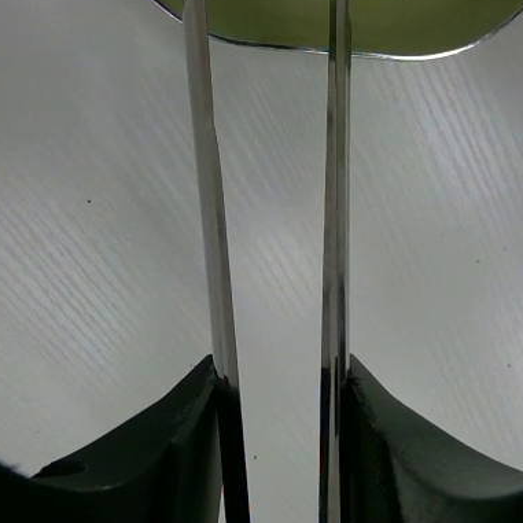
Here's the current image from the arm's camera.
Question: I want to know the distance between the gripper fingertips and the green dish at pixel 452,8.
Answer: About 130 mm.

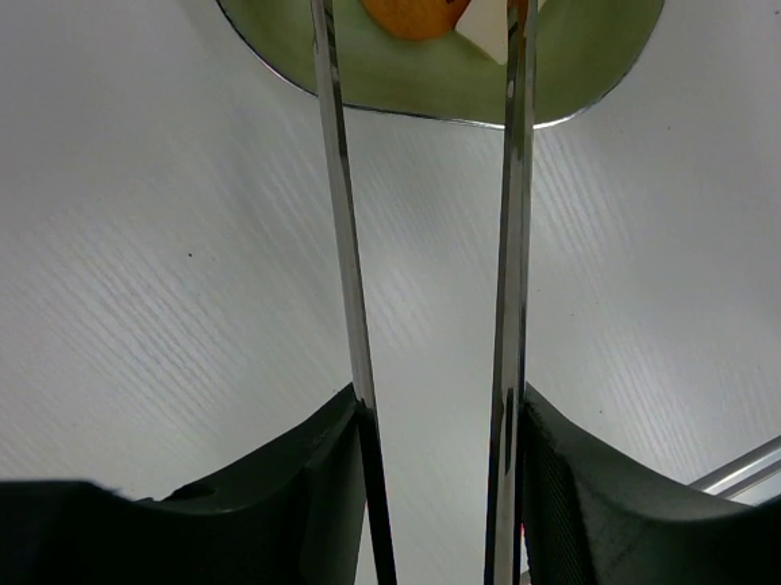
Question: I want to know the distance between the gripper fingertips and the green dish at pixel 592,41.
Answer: About 132 mm.

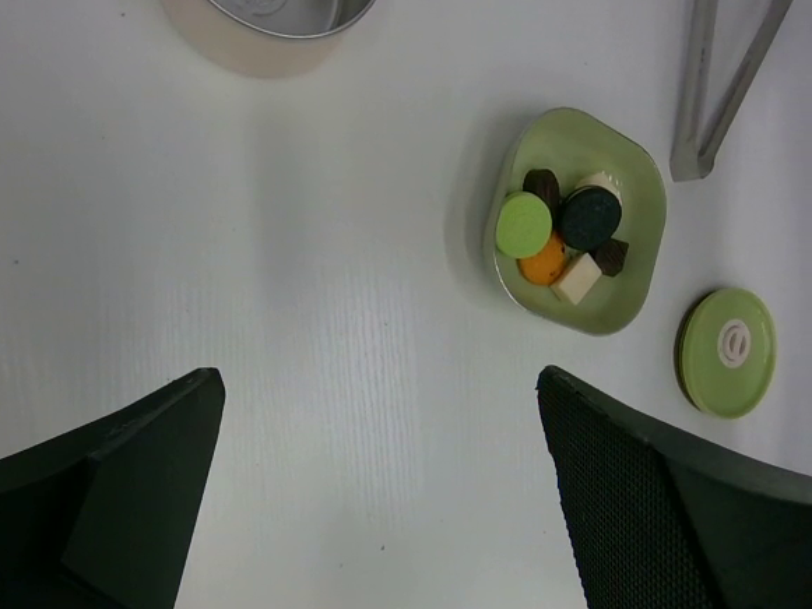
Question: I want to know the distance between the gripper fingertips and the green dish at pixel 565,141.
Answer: About 306 mm.

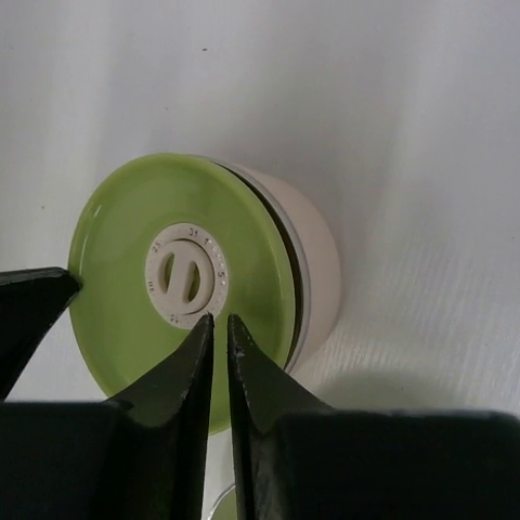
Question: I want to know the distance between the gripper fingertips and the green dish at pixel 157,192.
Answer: About 62 mm.

